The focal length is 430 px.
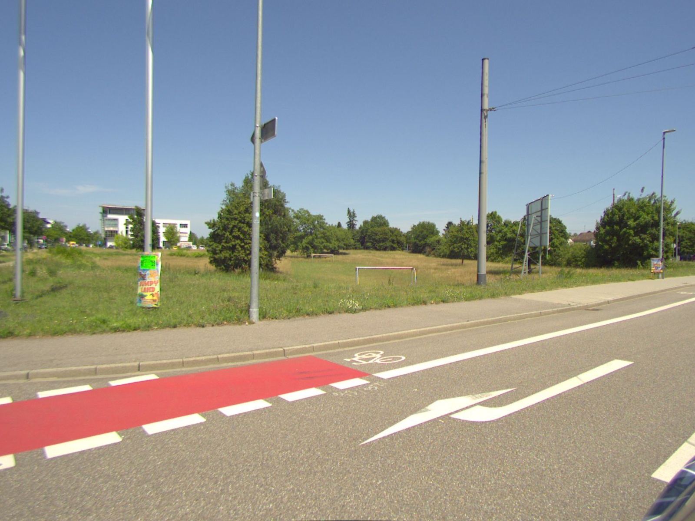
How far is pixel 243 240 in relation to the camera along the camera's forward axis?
1818 inches

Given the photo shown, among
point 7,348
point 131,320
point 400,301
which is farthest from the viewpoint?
point 400,301

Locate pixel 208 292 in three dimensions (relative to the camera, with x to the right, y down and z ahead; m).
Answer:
(-4.84, 1.07, 15.04)

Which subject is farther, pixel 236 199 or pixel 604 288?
pixel 236 199

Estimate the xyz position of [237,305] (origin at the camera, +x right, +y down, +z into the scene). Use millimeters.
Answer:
(-2762, 1076, 10870)

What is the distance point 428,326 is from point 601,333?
3416 mm

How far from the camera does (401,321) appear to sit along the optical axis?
30.2 feet

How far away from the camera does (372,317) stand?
9.70 metres

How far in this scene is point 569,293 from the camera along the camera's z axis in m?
15.9

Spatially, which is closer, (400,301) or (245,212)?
(400,301)

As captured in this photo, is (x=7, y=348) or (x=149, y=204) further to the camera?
(x=149, y=204)

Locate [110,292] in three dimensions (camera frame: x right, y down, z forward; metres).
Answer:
(-7.91, 1.03, 14.42)

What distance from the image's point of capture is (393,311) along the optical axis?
35.0 ft

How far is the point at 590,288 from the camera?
17870 mm

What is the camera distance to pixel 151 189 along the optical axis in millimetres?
9908

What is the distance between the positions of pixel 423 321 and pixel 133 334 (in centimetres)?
564

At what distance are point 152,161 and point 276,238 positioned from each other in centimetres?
5025

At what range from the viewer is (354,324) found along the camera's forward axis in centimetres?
875

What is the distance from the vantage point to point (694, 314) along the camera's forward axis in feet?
38.0

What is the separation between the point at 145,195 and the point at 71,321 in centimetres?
304

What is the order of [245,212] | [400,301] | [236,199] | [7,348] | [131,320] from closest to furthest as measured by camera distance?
[7,348], [131,320], [400,301], [245,212], [236,199]

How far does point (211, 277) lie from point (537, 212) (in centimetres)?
3020

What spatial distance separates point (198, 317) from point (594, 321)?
8924 millimetres
